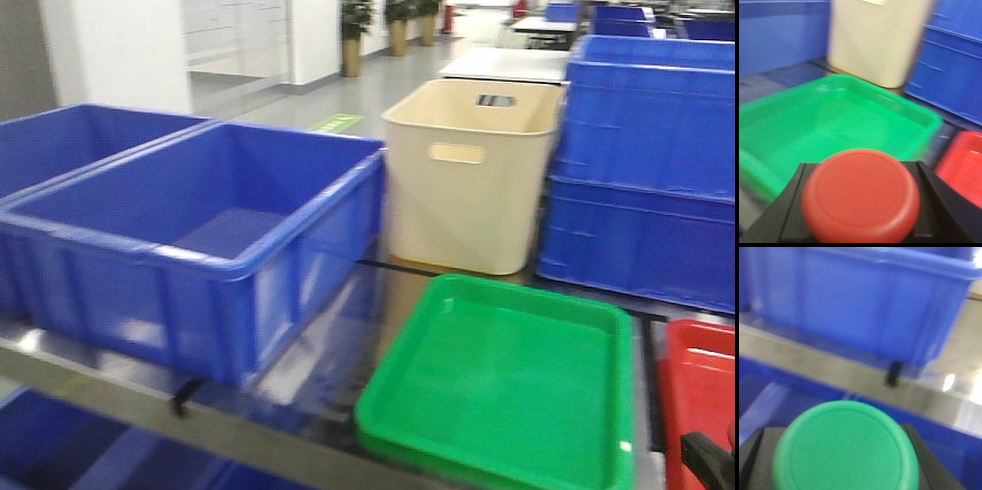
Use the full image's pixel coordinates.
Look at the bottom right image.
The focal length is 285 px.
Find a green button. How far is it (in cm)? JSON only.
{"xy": [846, 462], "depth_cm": 8.4}
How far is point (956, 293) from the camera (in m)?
0.349
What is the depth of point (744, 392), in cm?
108.5
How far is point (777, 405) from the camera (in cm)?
104.2
